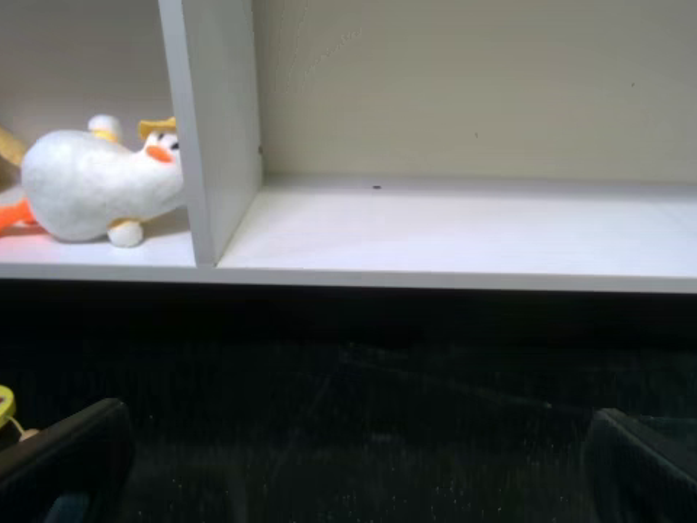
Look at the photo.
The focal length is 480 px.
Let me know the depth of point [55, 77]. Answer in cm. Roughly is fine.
43 cm.

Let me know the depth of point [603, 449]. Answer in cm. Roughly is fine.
9 cm.

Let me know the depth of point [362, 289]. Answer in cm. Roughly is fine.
45 cm.

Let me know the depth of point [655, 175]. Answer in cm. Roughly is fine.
45 cm.

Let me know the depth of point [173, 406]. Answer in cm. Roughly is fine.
33 cm.

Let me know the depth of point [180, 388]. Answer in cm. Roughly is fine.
34 cm.

